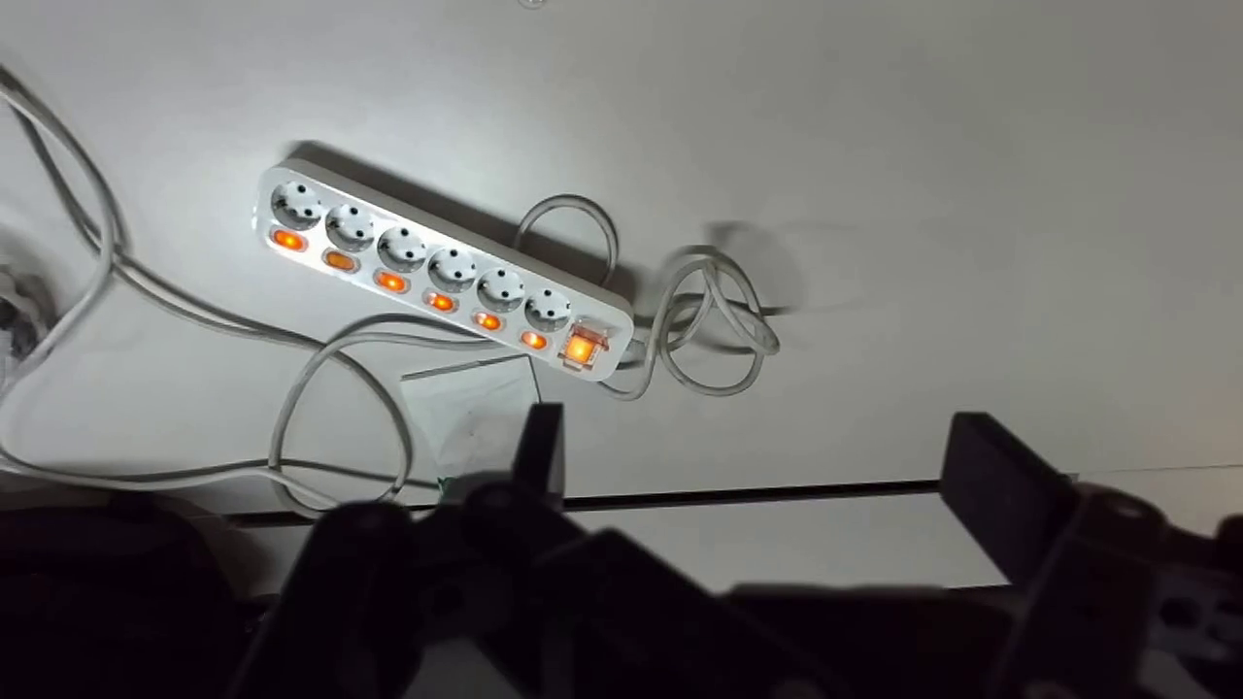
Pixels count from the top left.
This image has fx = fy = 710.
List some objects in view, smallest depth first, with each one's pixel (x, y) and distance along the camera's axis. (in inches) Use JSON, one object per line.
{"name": "white cable", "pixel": [46, 121], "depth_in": 21.2}
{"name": "white power strip", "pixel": [322, 220], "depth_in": 22.0}
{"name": "white cable", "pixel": [350, 336], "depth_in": 25.2}
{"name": "white cable", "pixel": [749, 323], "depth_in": 26.7}

